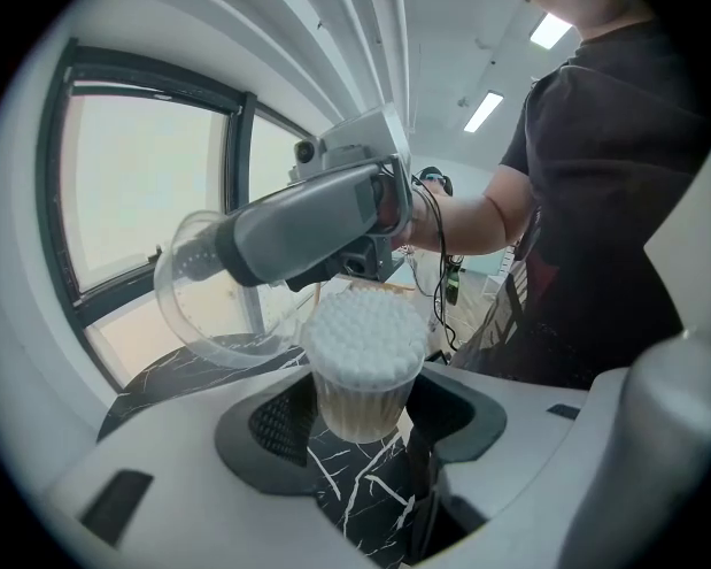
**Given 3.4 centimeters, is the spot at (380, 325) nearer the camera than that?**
No.

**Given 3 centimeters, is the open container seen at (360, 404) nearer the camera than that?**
No.

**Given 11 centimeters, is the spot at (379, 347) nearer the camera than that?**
Yes.

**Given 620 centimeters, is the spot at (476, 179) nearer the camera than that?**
Yes.

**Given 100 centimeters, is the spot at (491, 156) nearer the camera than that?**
No.

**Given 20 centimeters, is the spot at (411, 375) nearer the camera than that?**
Yes.

